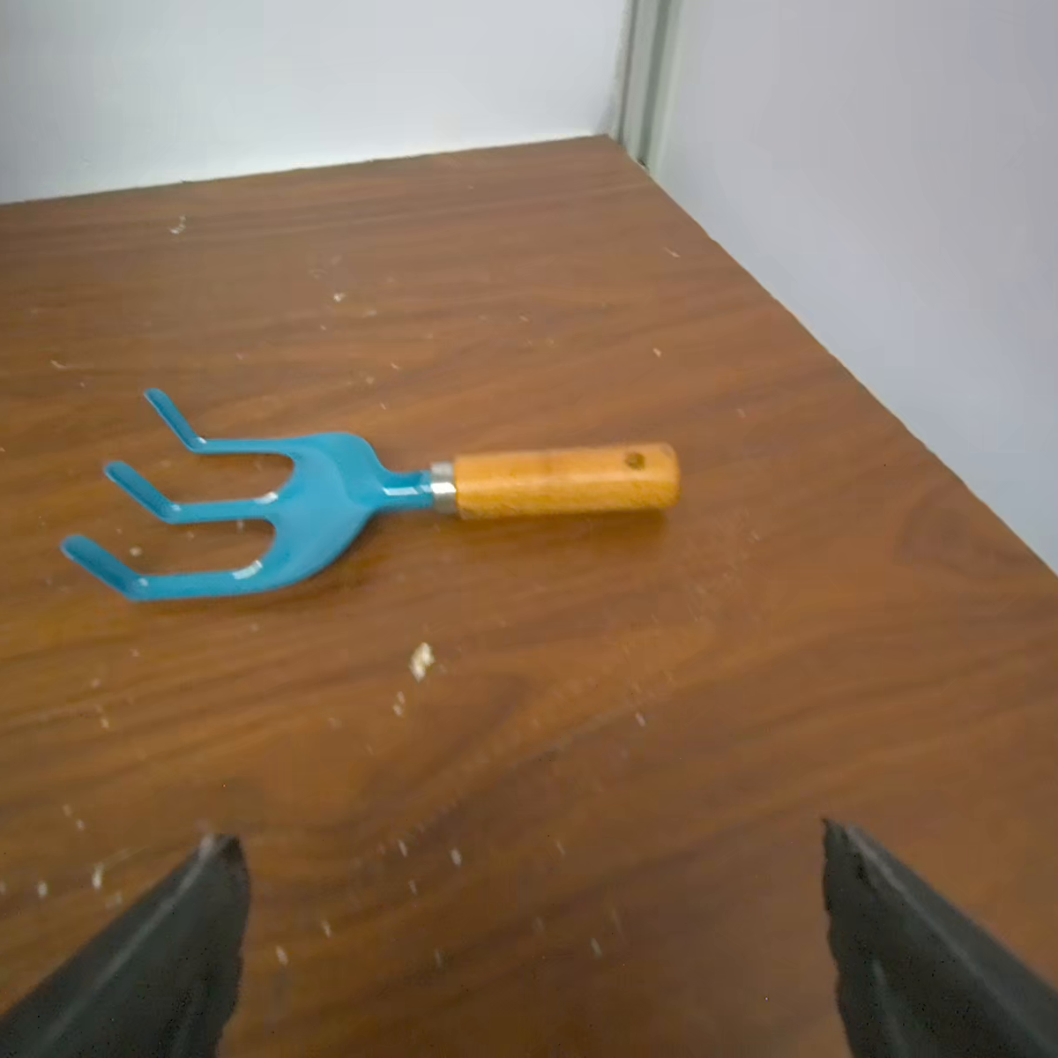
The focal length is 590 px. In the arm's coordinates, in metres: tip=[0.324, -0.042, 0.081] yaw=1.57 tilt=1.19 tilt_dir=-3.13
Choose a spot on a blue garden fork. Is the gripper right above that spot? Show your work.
Blue garden fork: pixel (302, 498)
Where the gripper would land: (519, 951)
Offset right in the picture ≈ -0.079 m
Offset up in the picture ≈ 0.126 m
Picture right, in the arm's axes = (cos(yaw), sin(yaw)) = (cos(1.57), sin(1.57)) = (0.001, 1.000)
Picture up, in the arm's axes = (-sin(yaw), cos(yaw)) = (-1.000, 0.001)
Move = offset right × picture right + offset up × picture up = -0.079 × (0.001, 1.000) + 0.126 × (-1.000, 0.001) = (-0.126, -0.079) m
Goal = tip + move = (0.324, -0.042) + (-0.126, -0.079) = (0.198, -0.121) m
Distance to move = √((-0.126)² + (-0.079)²) = 0.149 m
Lined up (within 0.02 m)? 0.149 ≥ 0.02, so no
